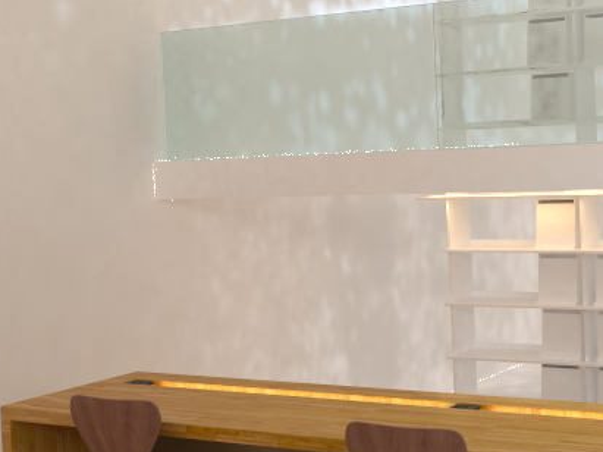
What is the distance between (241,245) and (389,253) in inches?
76.7

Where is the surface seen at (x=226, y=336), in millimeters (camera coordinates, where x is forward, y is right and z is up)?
(8301, -473, -702)

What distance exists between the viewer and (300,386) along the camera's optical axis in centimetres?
489

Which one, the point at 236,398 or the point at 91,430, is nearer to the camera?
the point at 91,430

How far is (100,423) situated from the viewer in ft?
14.4

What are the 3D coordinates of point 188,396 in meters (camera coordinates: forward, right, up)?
(4.79, -0.41, -0.62)

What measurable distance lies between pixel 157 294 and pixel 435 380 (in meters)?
3.63

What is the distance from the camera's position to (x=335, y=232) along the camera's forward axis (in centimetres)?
939

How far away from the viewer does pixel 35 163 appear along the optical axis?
690 centimetres

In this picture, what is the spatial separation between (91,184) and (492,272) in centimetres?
526

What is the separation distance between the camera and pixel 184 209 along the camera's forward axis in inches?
313

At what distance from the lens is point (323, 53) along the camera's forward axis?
23.4 feet

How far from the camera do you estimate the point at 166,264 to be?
25.6 ft

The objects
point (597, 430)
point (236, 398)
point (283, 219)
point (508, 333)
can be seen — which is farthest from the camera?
point (508, 333)

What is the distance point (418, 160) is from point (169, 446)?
2.20 meters

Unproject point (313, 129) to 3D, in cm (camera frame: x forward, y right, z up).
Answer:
(720, 7, 53)

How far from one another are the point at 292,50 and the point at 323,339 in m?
2.70

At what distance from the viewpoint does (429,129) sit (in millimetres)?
6803

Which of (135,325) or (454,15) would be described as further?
(135,325)

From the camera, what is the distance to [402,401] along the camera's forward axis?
180 inches

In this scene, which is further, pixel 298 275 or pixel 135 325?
pixel 298 275

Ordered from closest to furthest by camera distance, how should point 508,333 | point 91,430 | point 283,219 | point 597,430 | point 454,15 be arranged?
point 597,430 → point 91,430 → point 454,15 → point 283,219 → point 508,333

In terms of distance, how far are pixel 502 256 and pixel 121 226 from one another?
5.20m
